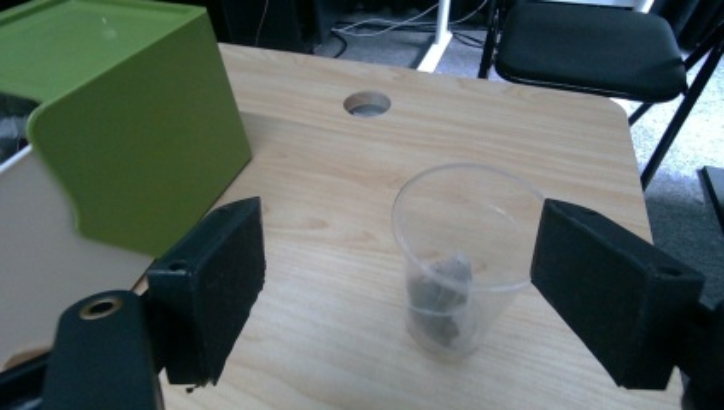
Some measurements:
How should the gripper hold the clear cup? Grip it gently by its sides and keep it upright, since thin plastic can be squashed easily.
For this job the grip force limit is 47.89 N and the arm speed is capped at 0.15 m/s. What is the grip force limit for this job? The grip force limit is 47.89 N.
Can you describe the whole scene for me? A light wood-grain table with a round hole in its top holds a clear plastic cup with something dark grey inside, and a green box-like container stands on the left. Two black gripper fingers reach in from the sides. Behind the table are a black folding chair, some cables and a grey floor.
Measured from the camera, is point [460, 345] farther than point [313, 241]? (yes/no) no
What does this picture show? A robot gripper's two black fingers are over a light wood-grain table with a clear plastic cup and a green container on it.
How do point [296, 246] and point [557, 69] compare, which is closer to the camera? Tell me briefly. Point [296, 246], it seems.
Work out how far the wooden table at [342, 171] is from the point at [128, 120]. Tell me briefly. roughly 16.2 centimeters
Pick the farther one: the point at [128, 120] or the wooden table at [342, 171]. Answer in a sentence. That's the wooden table.
